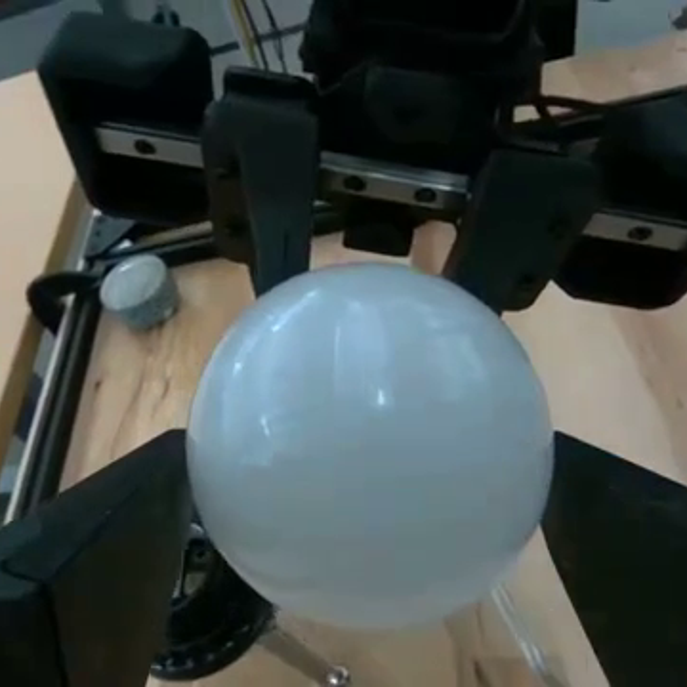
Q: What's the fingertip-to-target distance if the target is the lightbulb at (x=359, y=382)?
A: 2.5 centimetres
